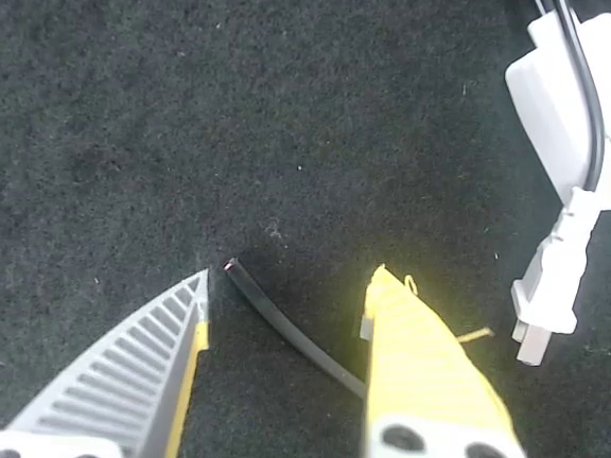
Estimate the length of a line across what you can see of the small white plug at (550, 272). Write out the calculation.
Actual span ≈ 4.6 cm
Opposite edges: (531, 365), (565, 206)
Span in pixels = √((565 − 531)² + (365 − 206)²) = 163 px
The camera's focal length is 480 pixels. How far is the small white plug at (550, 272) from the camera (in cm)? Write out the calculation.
Distance = focal length × actual span / span in pixels = 480 × 4.6 / 163 = 13.5 cm
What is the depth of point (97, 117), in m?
0.127
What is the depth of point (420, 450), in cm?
7.3
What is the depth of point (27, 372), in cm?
13.2
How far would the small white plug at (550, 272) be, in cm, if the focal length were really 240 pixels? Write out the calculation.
Distance = focal length × actual span / span in pixels = 240 × 4.6 / 163 = 6.8 cm
